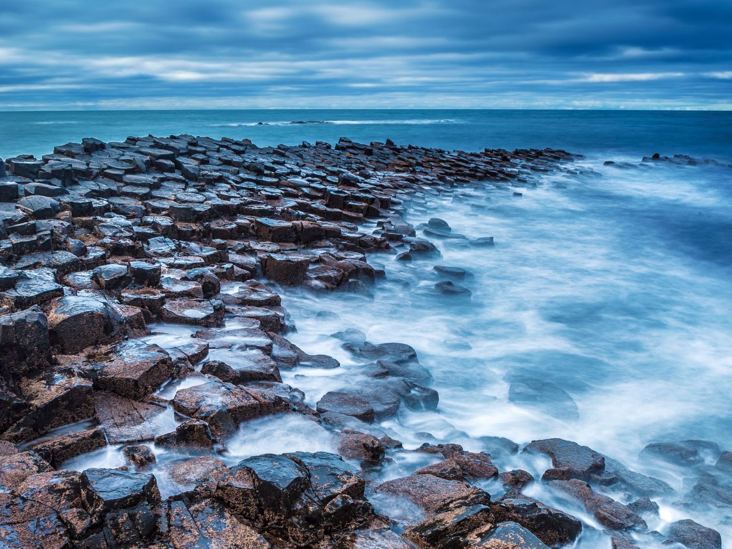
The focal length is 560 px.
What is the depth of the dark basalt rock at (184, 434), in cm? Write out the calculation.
Endpoints: (154, 443), (214, 440)
Actual span ≈ 35.9 cm
Span in the image = √((214 − 154)² + (443 − 440)²) = 60 px
Distance = focal length × actual span / span in the image = 560 × 35.9 / 60 = 335.1 cm
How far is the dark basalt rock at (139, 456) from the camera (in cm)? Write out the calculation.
Endpoints: (125, 456), (155, 456)
Actual span ≈ 16.8 cm
Span in the image = 155 − 125 = 30 px
Distance = focal length × actual span / span in the image = 560 × 16.8 / 30 = 313.6 cm
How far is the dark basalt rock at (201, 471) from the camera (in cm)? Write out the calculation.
Endpoints: (171, 477), (225, 464)
Actual span ≈ 30.6 cm
Span in the image = √((225 − 171)² + (477 − 464)²) = 56 px
Distance = focal length × actual span / span in the image = 560 × 30.6 / 56 = 306.0 cm
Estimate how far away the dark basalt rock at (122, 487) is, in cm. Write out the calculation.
Endpoints: (90, 489), (155, 478)
Actual span ≈ 29.3 cm
Span in the image = √((155 − 90)² + (489 − 478)²) = 66 px
Distance = focal length × actual span / span in the image = 560 × 29.3 / 66 = 248.6 cm
